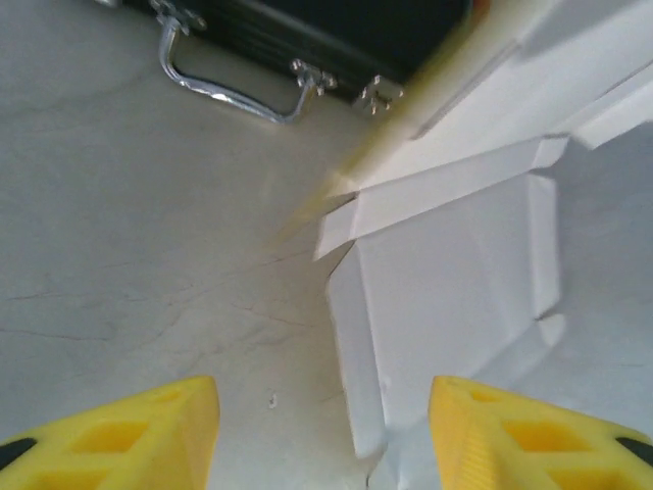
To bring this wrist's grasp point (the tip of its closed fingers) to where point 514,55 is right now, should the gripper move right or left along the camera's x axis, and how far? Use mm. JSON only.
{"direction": "right", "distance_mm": 61}

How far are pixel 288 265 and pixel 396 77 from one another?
0.491 ft

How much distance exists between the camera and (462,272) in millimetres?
310

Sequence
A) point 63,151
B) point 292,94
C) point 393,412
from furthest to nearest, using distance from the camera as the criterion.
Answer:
point 292,94, point 393,412, point 63,151

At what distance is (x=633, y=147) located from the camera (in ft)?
1.517

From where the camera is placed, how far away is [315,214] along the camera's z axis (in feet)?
0.959

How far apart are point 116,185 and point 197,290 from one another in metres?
0.082

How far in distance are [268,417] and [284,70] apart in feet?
0.781

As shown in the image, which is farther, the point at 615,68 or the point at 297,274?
the point at 297,274

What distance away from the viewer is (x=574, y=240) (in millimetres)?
392

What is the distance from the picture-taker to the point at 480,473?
0.066 metres

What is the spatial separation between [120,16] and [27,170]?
0.123 meters

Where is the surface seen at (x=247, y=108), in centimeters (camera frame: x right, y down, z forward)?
(-5.2, -9.7, 28.3)

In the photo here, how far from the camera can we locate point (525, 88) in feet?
0.529

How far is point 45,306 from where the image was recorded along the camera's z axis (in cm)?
22.0

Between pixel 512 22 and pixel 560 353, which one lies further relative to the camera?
pixel 560 353

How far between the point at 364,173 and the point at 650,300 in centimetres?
41.4

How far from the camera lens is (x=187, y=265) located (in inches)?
9.93

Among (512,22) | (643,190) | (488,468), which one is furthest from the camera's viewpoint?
(643,190)

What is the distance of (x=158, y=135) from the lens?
0.262m

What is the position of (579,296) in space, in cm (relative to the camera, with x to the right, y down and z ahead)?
(24.6, 4.8, 37.8)

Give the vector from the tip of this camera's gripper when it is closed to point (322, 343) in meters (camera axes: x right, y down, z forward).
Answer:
(0.001, 0.031, 0.182)

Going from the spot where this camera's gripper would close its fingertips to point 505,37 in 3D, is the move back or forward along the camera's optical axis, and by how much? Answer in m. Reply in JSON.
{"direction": "forward", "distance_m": 0.025}

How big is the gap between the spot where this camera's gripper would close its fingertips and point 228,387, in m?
0.173

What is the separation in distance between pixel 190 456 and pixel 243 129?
0.802 feet

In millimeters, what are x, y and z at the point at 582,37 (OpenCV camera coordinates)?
(92, -74, 140)

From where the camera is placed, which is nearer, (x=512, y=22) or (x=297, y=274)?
(x=512, y=22)
